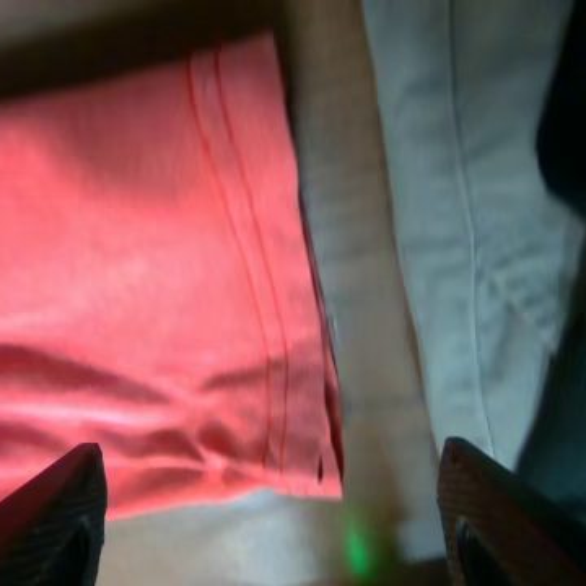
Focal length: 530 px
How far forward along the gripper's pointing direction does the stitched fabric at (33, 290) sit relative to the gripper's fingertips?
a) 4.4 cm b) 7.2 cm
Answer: b
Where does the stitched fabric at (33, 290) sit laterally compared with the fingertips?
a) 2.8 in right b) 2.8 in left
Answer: b
